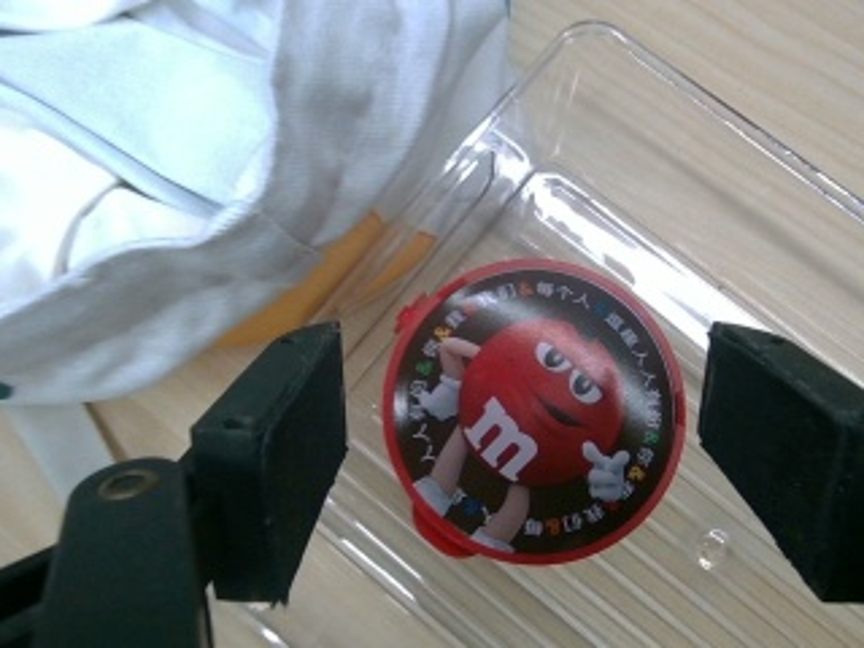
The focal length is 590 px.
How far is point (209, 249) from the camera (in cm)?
9.9
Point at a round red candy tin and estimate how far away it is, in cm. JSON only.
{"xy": [533, 409], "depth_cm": 12.1}
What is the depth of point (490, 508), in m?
0.12
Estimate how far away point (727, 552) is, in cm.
19.5
